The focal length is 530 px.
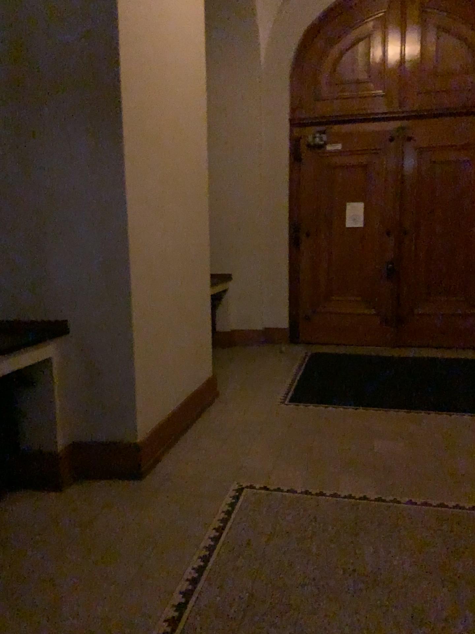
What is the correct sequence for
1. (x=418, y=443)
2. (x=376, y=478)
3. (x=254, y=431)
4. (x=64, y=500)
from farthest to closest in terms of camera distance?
(x=254, y=431), (x=418, y=443), (x=376, y=478), (x=64, y=500)

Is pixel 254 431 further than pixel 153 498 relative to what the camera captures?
Yes

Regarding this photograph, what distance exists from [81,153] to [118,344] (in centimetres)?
110

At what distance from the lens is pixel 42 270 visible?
3.06 meters

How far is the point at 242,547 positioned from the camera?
2.39 meters

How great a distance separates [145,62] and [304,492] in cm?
267

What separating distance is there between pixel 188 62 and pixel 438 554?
11.2ft

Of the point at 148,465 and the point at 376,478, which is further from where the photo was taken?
the point at 148,465

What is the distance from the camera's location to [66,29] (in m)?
2.86

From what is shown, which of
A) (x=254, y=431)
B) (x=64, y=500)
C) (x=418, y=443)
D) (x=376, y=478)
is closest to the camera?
(x=64, y=500)

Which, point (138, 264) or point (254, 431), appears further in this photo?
point (254, 431)

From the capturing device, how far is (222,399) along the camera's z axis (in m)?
4.59

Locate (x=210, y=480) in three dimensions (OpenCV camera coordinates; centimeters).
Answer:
(-15, 99, 307)

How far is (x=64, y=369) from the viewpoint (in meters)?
3.04

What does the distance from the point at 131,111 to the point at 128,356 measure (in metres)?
1.39

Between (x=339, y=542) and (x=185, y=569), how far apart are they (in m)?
0.71

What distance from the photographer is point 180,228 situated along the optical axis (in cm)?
377

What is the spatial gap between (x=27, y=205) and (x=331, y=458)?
2397 millimetres

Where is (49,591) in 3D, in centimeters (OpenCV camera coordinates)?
(-75, 113, 211)

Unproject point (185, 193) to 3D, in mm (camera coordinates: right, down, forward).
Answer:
(-372, -853, 3840)

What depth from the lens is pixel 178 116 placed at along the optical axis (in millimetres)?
3658

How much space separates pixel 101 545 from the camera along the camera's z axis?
7.95 ft

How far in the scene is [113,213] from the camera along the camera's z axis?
9.75 ft
